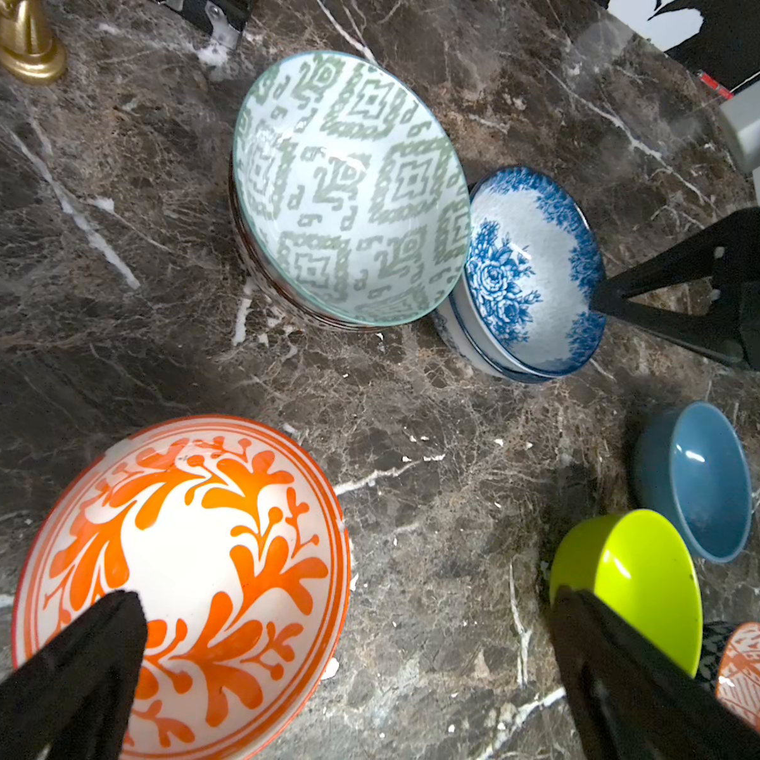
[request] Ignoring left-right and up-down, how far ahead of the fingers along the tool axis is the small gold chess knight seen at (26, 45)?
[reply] 16.5 centimetres
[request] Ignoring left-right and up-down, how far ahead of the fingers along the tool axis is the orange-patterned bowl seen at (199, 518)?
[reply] 8.3 centimetres
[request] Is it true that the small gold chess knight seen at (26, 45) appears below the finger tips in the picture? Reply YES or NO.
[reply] NO
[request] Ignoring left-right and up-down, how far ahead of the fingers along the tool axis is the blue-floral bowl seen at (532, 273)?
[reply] 22.4 centimetres
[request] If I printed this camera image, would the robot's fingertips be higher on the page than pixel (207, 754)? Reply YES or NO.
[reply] YES
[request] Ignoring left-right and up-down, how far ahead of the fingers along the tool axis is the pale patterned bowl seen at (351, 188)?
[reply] 19.0 centimetres
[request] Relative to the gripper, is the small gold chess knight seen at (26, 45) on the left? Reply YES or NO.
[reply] YES
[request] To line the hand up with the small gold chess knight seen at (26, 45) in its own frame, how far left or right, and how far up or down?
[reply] 14.1 centimetres to the left, 12.2 centimetres up
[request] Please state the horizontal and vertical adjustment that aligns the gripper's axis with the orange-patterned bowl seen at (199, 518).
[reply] 6.7 centimetres to the left, 5.7 centimetres down
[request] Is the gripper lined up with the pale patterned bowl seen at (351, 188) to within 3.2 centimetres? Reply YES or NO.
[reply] NO
